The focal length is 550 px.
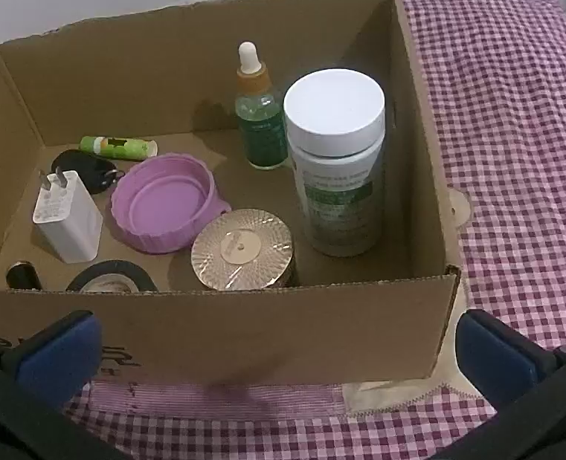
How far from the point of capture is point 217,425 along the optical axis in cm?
29.0

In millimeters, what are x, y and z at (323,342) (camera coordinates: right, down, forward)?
(18, 51, 248)

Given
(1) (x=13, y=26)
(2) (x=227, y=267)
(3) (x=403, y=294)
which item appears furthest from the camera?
(1) (x=13, y=26)

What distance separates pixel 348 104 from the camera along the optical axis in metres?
0.268

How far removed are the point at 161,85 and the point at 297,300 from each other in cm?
24.1

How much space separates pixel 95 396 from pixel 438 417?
193 mm

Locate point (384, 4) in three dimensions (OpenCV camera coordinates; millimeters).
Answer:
(66, -144, 332)

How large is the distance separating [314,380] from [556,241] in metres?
0.179

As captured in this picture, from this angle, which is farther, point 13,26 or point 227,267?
point 13,26

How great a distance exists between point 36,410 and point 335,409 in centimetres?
24.0

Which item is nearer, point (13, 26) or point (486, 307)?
point (486, 307)

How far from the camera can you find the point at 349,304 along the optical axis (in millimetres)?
217

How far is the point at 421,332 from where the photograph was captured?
9.43 inches

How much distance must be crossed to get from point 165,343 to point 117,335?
2.3cm

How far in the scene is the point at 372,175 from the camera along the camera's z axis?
0.287m

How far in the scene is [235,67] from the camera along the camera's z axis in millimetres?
379

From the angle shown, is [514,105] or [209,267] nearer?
[209,267]

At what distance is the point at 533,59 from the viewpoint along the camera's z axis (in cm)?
42.1

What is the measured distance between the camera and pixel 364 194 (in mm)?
294

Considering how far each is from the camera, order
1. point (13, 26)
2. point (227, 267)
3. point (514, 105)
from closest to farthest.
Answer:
1. point (227, 267)
2. point (514, 105)
3. point (13, 26)

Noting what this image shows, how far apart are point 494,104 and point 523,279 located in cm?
15.4

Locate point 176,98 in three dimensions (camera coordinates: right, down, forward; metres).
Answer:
(-0.079, -0.097, 0.401)

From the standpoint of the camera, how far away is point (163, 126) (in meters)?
0.422
